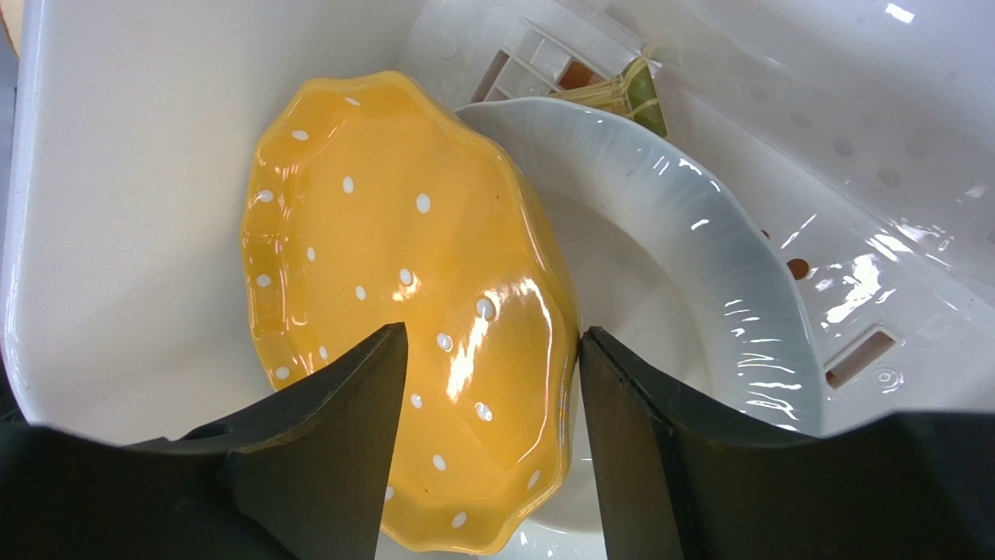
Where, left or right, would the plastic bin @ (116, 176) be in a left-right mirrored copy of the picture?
right

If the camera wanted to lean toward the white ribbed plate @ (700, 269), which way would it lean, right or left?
right

